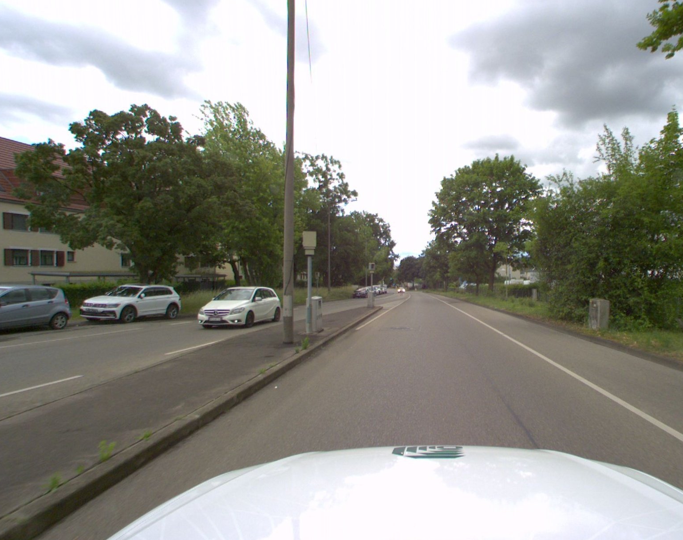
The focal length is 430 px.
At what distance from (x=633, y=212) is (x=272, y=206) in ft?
110

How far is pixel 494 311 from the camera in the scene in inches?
905

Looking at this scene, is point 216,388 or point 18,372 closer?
point 216,388

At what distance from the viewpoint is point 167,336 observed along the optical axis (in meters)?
14.3

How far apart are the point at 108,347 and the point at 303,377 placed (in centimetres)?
712

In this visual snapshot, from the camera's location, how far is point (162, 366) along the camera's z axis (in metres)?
8.36

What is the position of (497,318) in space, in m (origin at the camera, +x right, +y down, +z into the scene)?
(7.02, 2.13, 18.27)

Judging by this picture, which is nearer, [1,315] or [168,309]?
[1,315]

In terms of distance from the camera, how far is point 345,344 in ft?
36.4

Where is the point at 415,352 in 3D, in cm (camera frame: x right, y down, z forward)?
(171, 184, 949)

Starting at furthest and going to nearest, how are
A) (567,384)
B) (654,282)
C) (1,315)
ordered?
(1,315) → (654,282) → (567,384)

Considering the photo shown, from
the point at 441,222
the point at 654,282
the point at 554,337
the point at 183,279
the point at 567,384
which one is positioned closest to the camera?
the point at 567,384

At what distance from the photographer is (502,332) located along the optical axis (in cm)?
1284

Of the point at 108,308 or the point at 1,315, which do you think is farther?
the point at 108,308

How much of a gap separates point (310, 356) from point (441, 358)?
2.81m

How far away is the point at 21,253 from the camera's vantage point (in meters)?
40.4

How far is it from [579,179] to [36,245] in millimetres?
43078

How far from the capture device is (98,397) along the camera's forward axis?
6203mm

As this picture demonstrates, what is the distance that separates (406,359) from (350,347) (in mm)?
2153

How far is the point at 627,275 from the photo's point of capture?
40.0ft

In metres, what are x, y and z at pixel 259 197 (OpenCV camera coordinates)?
(-6.10, -5.62, 36.26)

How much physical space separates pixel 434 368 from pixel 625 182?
8376mm

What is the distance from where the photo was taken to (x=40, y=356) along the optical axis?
1085 cm
